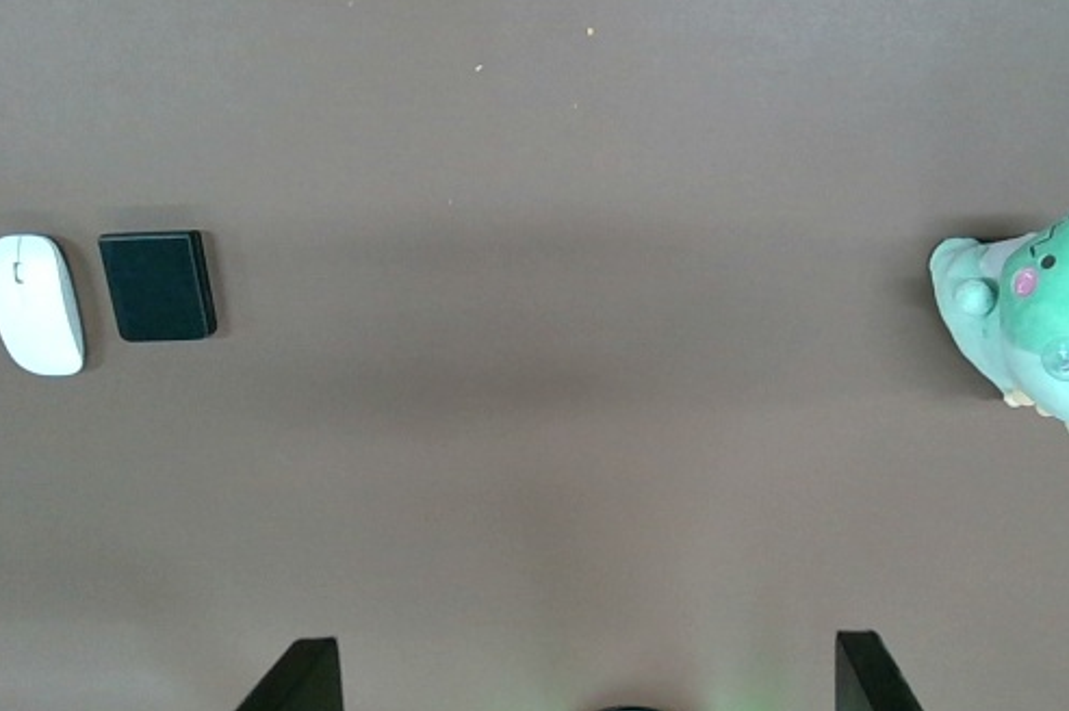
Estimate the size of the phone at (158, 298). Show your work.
Physical span ≈ 8.6 cm
Endpoints: (152, 232), (163, 342)
Apparent span = √((163 - 152)² + (342 - 232)²) = 111 px
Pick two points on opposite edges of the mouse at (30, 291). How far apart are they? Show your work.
Physical span ≈ 11.3 cm
Endpoints: (17, 235), (51, 376)
Apparent span = √((51 - 17)² + (376 - 235)²) = 145 px
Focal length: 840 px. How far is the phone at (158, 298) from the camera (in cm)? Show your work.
Depth = focal length × physical span / apparent span = 840 × 8.6 / 111 = 65.1 cm
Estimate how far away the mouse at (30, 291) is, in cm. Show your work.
Depth = focal length × physical span / apparent span = 840 × 11.3 / 145 = 65.5 cm
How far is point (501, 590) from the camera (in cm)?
71.3
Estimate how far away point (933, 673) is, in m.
0.716
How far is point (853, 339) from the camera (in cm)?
63.3
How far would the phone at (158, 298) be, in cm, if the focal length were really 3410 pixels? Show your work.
Depth = focal length × physical span / apparent span = 3410 × 8.6 / 111 = 264.2 cm
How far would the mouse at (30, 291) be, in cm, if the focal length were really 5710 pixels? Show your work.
Depth = focal length × physical span / apparent span = 5710 × 11.3 / 145 = 445.0 cm
